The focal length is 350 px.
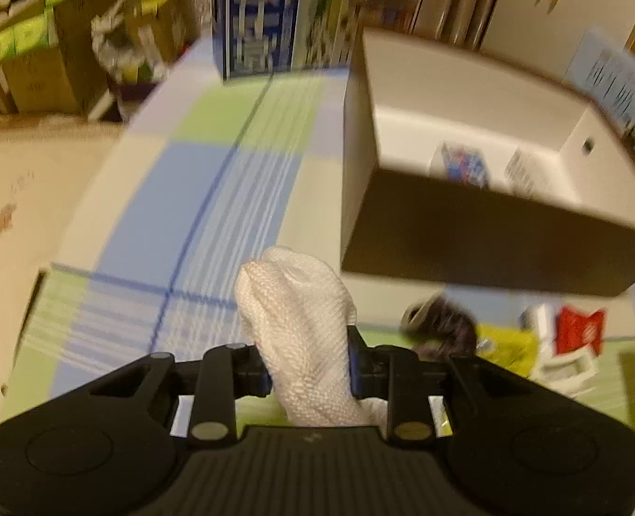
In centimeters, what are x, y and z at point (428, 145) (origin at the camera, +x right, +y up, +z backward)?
(13.2, 13.3, -38.3)

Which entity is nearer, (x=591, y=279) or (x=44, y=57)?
(x=591, y=279)

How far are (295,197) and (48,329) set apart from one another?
250 mm

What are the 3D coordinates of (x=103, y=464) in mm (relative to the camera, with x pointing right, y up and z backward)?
(-37, -37, -44)

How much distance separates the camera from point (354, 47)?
298 millimetres

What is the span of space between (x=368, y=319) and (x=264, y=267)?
0.147 metres

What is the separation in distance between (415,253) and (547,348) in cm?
14.7

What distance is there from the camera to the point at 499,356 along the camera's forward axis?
233mm

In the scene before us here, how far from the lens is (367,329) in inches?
10.11

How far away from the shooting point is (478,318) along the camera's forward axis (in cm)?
27.1

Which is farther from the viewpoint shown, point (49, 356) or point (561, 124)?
point (561, 124)

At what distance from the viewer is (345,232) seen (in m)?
0.264

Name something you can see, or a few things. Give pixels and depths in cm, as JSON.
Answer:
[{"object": "brown cardboard box", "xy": [485, 241], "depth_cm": 22.3}, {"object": "blue packet", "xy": [463, 164], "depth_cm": 32.3}, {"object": "pale packet", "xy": [523, 176], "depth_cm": 34.0}]

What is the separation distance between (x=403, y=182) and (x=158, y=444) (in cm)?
17.3

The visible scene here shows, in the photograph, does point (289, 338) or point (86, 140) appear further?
point (86, 140)

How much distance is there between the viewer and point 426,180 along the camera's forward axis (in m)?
0.183

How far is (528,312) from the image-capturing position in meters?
0.262

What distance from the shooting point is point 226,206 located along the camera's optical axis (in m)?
0.301
